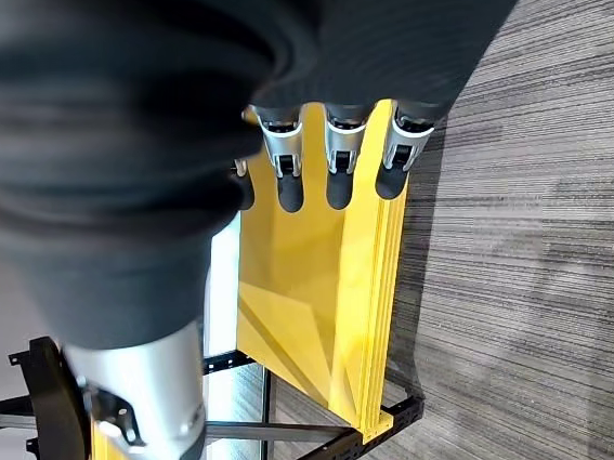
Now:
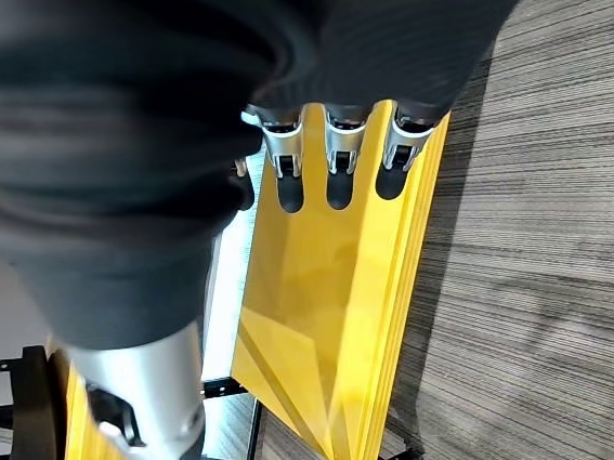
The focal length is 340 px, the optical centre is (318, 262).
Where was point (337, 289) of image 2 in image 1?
[327, 255]
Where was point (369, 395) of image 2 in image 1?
[367, 351]
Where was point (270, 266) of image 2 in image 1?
[261, 240]
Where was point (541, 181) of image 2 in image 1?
[518, 126]
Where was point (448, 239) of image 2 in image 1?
[432, 195]
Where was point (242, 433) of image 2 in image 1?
[254, 401]
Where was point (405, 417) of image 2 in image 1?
[405, 368]
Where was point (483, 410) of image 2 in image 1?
[476, 354]
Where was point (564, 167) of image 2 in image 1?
[540, 109]
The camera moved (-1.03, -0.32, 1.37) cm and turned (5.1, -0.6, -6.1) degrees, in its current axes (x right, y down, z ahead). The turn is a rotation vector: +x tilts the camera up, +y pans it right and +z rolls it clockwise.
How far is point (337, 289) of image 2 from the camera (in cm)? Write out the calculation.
In image 1: (327, 255)
Lens distortion: small
With the camera's turn undone = (327, 255) rotated by (-5.1, 0.6, 6.1) degrees = (330, 286)
Shift in x = 330 - 337 = -7 px, too small to triangulate
Estimated depth ≈ 54.9 cm
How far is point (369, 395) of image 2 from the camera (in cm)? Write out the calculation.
In image 1: (367, 351)
Lens distortion: small
With the camera's turn undone = (367, 351) rotated by (-5.1, 0.6, 6.1) degrees = (360, 389)
Shift in x = 360 - 369 = -9 px, too small to triangulate
Estimated depth ≈ 48.9 cm
